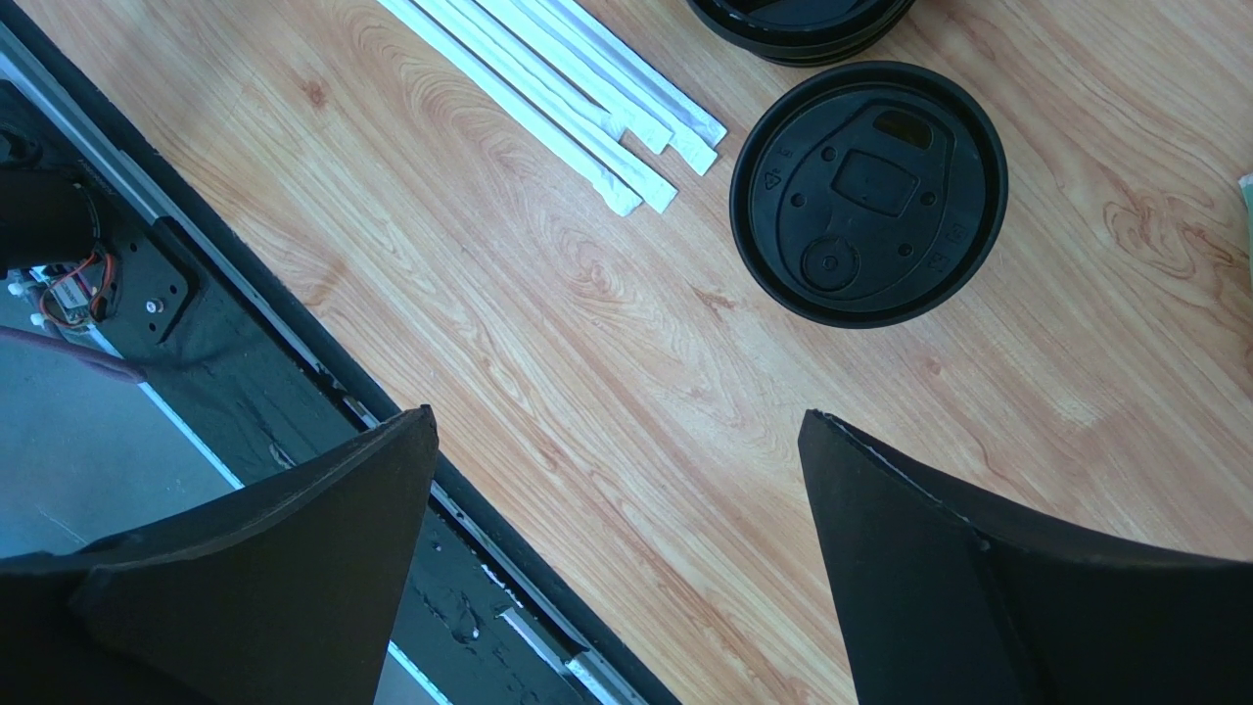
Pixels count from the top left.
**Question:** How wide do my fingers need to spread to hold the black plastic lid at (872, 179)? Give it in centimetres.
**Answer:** about 8.6 cm

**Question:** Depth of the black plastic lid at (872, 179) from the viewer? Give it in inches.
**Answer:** about 8.0 in

